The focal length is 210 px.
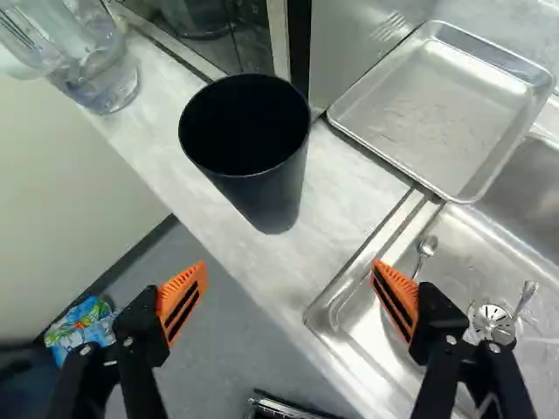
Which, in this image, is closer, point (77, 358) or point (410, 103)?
point (77, 358)

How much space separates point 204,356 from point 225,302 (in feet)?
0.82

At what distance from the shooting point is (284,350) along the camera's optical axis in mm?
944

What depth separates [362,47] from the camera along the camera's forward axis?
0.27 meters

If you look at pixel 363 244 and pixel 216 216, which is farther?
pixel 216 216

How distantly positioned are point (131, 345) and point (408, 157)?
0.36 m

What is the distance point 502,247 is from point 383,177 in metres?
0.38

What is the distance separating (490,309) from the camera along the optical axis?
0.42 metres

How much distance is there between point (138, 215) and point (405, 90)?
116.8cm

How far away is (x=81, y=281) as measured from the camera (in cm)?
102.7

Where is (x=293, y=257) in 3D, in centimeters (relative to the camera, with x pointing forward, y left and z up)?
(27.2, -0.7, -5.1)

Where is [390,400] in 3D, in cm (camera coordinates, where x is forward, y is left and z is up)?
(21.8, -11.1, -19.4)

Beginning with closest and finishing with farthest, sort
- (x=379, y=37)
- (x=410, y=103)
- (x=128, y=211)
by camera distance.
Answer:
(x=379, y=37), (x=410, y=103), (x=128, y=211)

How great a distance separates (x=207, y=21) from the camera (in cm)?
23.9

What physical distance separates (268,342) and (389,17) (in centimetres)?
111.3

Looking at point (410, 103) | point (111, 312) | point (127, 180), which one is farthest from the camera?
point (111, 312)

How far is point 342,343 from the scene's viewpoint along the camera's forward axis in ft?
0.78

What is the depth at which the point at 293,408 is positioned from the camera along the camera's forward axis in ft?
2.83

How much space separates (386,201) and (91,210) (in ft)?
3.57

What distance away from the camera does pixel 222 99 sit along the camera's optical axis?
0.519ft

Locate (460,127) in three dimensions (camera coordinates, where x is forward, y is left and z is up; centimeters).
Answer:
(31.6, -26.9, 14.4)

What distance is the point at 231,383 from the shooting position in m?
0.92

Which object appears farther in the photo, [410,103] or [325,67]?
[410,103]
